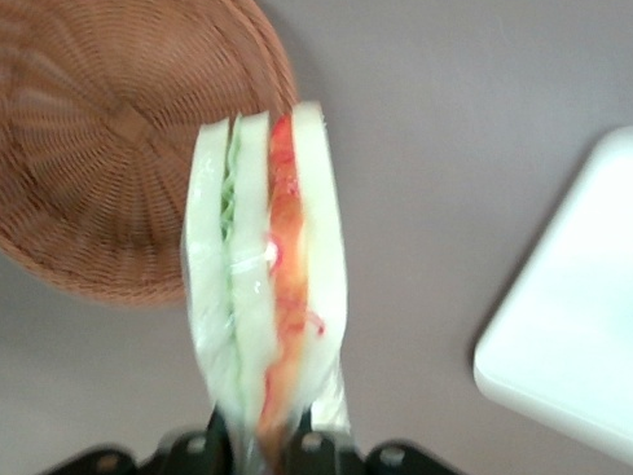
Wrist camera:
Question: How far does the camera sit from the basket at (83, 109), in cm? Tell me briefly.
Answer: The basket at (83, 109) has a depth from the camera of 43.4 cm.

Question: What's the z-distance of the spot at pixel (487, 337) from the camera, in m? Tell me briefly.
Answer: Seen from the camera, the spot at pixel (487, 337) lies at a depth of 0.480 m.

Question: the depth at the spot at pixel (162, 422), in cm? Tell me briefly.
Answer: From where the picture was taken, the spot at pixel (162, 422) is about 53.6 cm away.

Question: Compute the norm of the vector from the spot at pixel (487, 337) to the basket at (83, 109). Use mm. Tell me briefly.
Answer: distance from the spot at pixel (487, 337) to the basket at (83, 109) is roughly 422 mm

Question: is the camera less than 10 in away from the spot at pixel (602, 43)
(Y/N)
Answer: N

